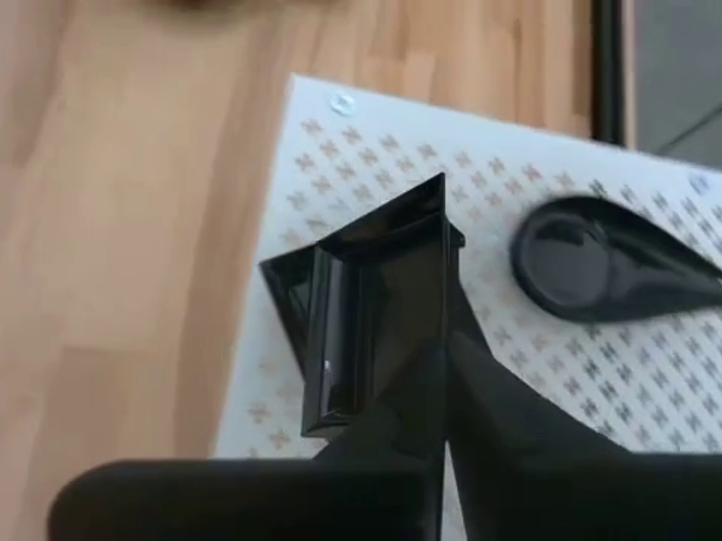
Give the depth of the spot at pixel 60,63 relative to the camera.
0.343 meters.
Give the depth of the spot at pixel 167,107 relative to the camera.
0.345 meters.
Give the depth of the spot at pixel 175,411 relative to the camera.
0.303 meters.
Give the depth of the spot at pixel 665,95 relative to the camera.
1.424 meters.
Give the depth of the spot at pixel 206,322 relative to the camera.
0.317 meters.
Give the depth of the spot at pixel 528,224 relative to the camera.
0.189 meters.
